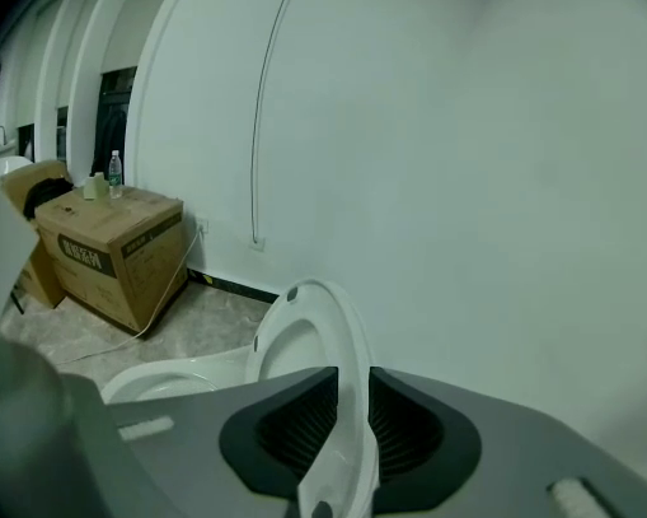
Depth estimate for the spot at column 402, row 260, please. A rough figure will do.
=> about 61 cm
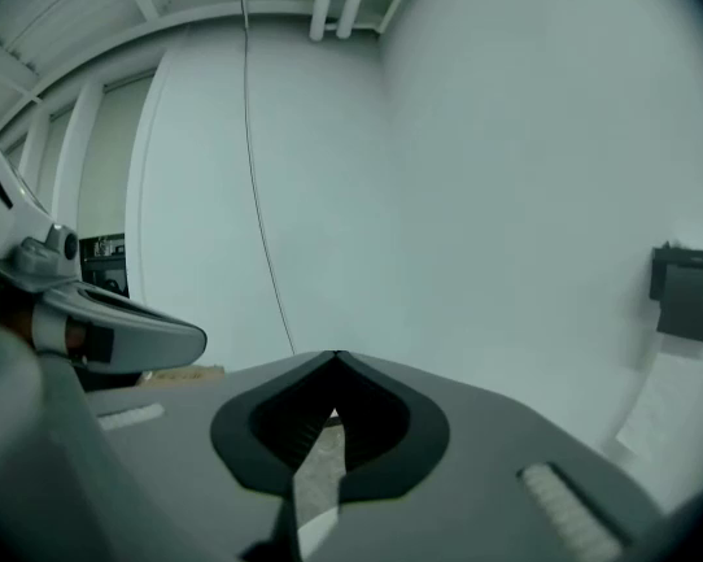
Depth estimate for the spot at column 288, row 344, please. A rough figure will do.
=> about 100 cm
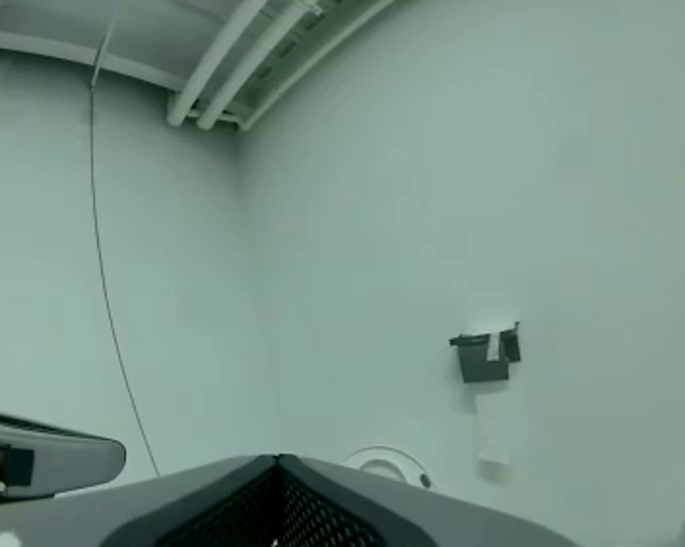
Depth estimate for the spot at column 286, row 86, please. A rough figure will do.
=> about 149 cm
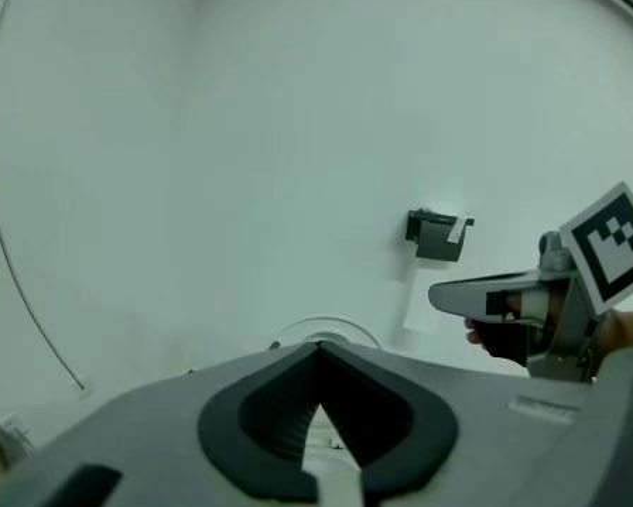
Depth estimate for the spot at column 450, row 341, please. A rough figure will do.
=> about 70 cm
